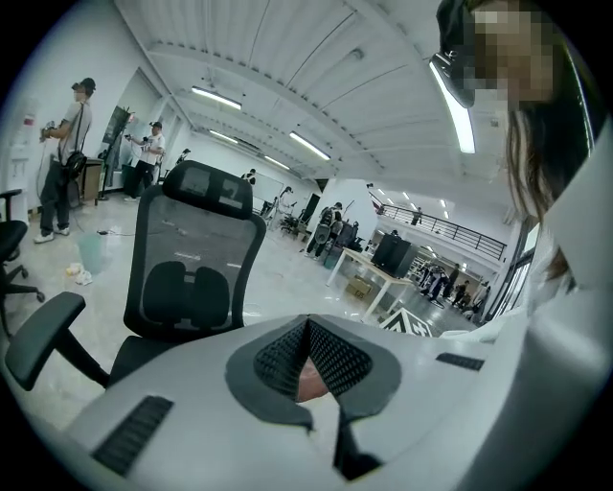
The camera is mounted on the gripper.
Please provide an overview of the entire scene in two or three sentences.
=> The scene is a spacious, brightly lit indoor area with a pale, glossy floor and linear lights on a white ceiling. A black mesh-backed chair stands near the camera, while several people are standing or working farther away. A railing runs along an upper level on the right, and part of a person with long hair, whose face is blurred, is visible at the upper right.
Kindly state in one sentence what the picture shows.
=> The picture shows a wide-angle view past a gripper with dark, textured jaws into a large white workspace containing an office chair, tables and several people.
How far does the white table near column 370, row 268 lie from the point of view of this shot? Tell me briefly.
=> Depth: 1.88 m.
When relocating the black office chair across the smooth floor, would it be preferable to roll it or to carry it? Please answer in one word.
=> Roll
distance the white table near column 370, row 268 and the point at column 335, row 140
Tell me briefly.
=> Straight line: 3.19 m.
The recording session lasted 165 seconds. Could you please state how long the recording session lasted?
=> The recording session lasted 165 seconds.
